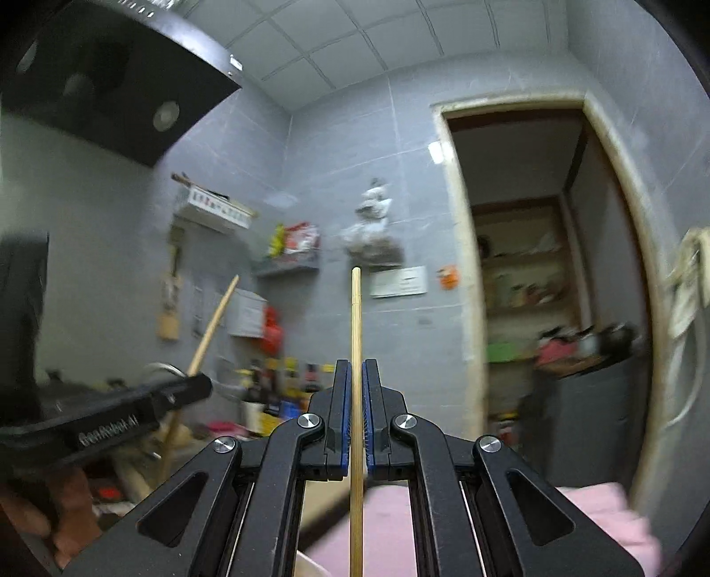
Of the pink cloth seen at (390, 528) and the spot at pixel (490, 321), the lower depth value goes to the pink cloth seen at (390, 528).
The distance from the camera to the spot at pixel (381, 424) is 0.08 m.
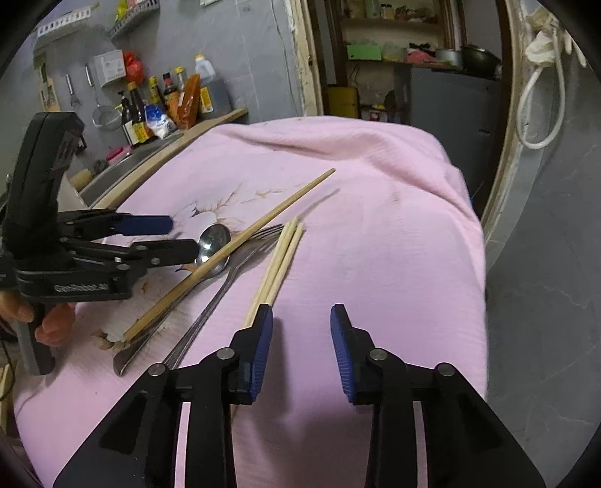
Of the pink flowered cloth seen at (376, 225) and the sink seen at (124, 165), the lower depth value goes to the pink flowered cloth.
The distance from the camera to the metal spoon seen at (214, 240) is 0.18 m.
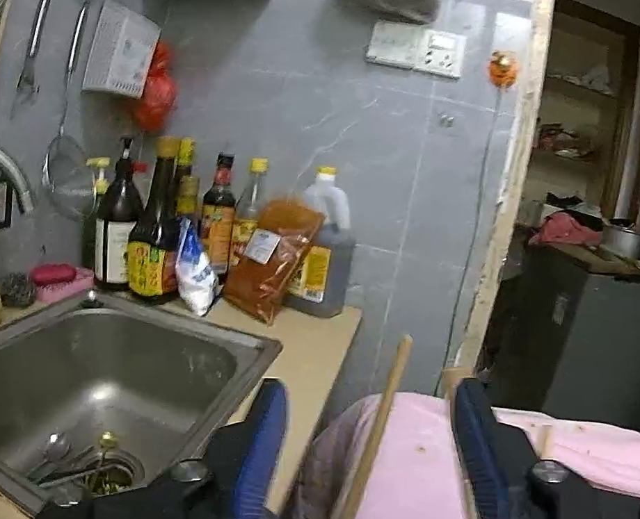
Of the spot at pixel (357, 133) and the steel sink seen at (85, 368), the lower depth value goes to the steel sink seen at (85, 368).
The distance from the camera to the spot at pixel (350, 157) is 0.77 m.
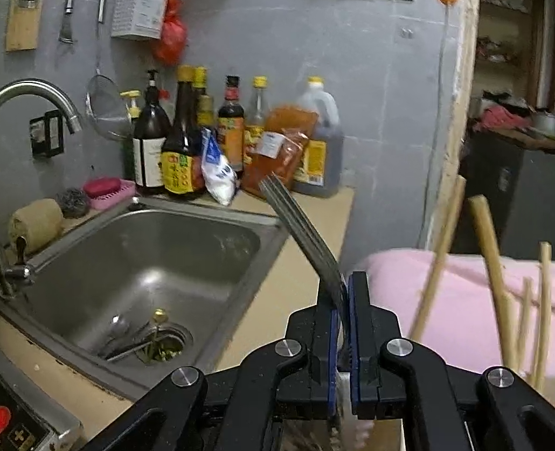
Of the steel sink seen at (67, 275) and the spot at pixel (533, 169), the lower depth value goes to the steel sink seen at (67, 275).
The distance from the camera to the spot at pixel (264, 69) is 0.72 m.
